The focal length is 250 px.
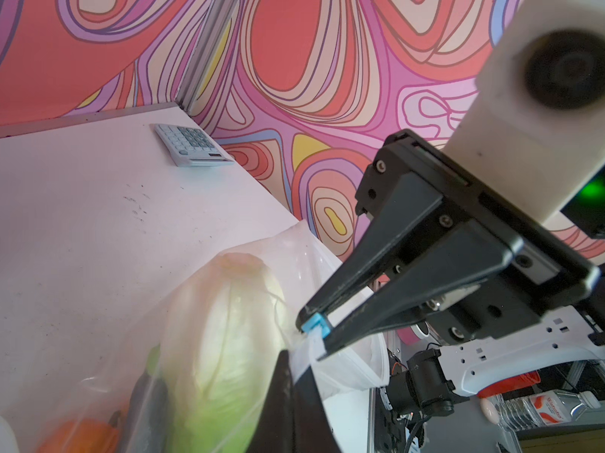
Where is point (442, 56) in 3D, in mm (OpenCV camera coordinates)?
(272, -313, 504)

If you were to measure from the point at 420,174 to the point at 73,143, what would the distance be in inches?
20.44

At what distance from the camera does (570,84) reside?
6.7 centimetres

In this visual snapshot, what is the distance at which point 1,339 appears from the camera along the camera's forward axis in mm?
233

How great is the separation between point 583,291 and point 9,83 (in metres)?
0.60

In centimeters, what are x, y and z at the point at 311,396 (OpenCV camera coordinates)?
(0.2, 4.5, 7.2)

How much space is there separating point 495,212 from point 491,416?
880 mm

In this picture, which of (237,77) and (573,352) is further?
(237,77)

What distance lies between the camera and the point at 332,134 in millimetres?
627

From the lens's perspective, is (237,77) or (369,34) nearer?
(369,34)

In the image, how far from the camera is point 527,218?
0.371 ft

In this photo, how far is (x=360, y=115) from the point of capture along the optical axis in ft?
1.94

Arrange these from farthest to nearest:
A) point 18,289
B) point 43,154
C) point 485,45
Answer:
point 485,45 > point 43,154 > point 18,289

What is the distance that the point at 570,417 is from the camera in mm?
671

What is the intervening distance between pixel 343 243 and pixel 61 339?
0.63m

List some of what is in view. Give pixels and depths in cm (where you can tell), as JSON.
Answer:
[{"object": "zipper", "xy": [316, 325], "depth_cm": 10.4}, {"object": "dark eggplant", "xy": [151, 395]}, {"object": "napa cabbage", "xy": [224, 333]}, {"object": "grey calculator", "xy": [192, 144], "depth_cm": 54.6}]

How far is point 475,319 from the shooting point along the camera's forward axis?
136mm

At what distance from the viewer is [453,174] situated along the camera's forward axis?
12.2 cm
